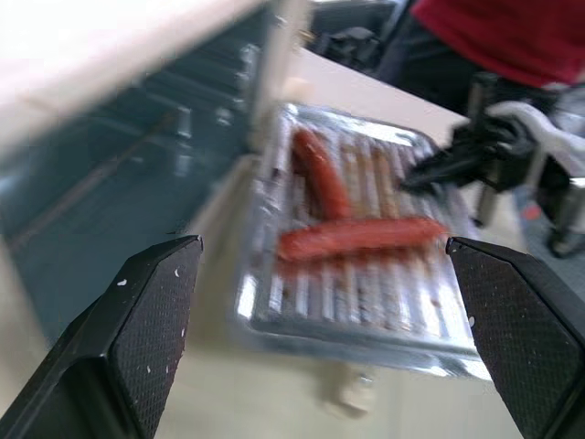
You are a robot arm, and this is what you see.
If I'm looking through this camera, how far away is the sausage tray @ (x=366, y=302)?
Answer: Estimated at 0.190 m.
If I'm looking through this camera, how far away is the point at (x=142, y=26)?
Answer: Estimated at 0.104 m.
If I'm looking through this camera, how far away is the point at (x=156, y=48)?
Answer: Estimated at 0.110 m.
If I'm looking through this camera, how far away is the point at (x=395, y=336)?
Answer: Estimated at 0.177 m.
If I'm looking through this camera, how far away is the point at (x=169, y=380)?
Answer: Estimated at 0.076 m.
If I'm looking through this camera, how far away is the point at (x=220, y=198)?
Answer: Estimated at 0.311 m.
Okay, the point at (x=140, y=338) versus the point at (x=455, y=232): which one's closer to the camera?
Answer: The point at (x=140, y=338).
Estimate how far the point at (x=455, y=232) lies from the sausage tray @ (x=366, y=302) in the physical scene.
Answer: Close to 0.096 m.
